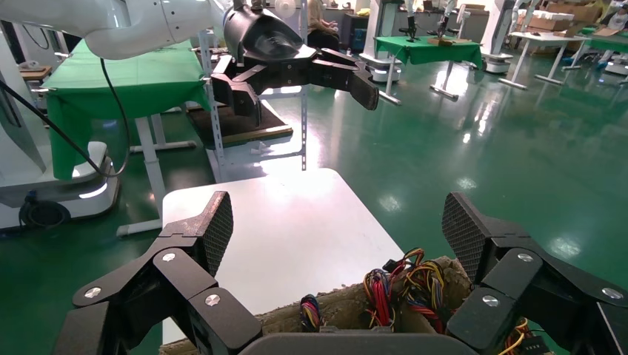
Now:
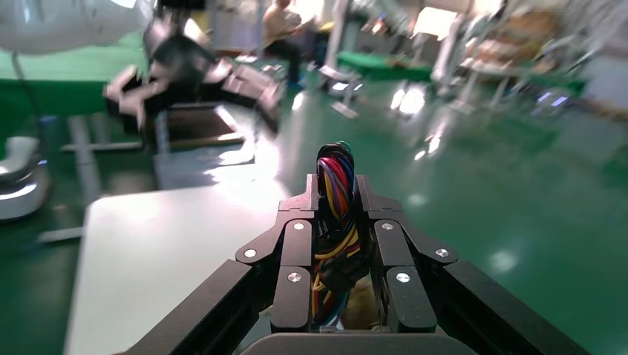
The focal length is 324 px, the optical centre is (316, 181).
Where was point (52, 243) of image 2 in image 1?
[125, 236]
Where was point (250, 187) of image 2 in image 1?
[305, 176]
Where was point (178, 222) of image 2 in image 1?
[242, 211]
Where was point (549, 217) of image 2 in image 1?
[621, 197]
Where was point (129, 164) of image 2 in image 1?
[184, 161]
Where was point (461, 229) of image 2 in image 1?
[518, 212]
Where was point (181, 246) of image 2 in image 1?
[247, 234]
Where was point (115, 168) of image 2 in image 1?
[173, 166]
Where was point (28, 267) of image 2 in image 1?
[108, 257]
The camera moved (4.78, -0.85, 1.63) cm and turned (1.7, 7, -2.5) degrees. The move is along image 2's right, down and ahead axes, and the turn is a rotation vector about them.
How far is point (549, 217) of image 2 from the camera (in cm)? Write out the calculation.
Match in image 1: (621, 197)
Lens distortion: small
Without the rotation = (621, 197) rotated by (-1.7, -7, 2.5) degrees = (553, 216)
Shift in x = 553 - 549 = 4 px, too small to triangulate
Depth by eye ≈ 231.9 cm
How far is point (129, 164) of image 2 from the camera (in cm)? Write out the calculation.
Match in image 1: (184, 161)
Lens distortion: small
Without the rotation = (184, 161) rotated by (-1.7, -7, 2.5) degrees = (136, 163)
Shift in x = 136 - 129 = 7 px, too small to triangulate
Depth by eye ≈ 215.4 cm
